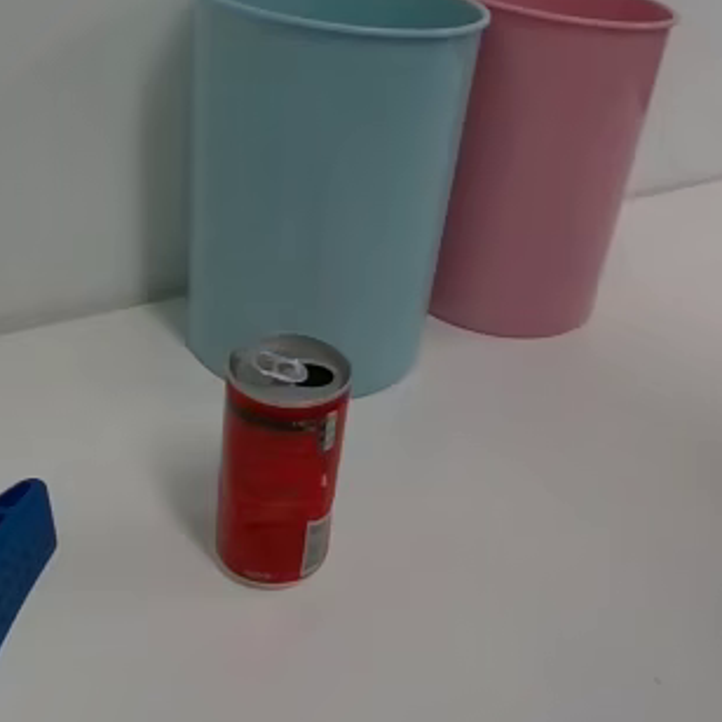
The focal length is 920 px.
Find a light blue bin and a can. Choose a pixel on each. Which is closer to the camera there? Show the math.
Light blue bin: pixel (329, 179), depth ≈ 48.1 cm
Can: pixel (284, 467), depth ≈ 37.7 cm
Depths: 37.7 < 48.1
Closer to the camera: can
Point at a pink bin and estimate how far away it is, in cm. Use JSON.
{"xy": [545, 155], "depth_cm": 57.8}
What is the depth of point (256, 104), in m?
0.47
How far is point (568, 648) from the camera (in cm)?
39.2
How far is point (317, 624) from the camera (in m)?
0.39
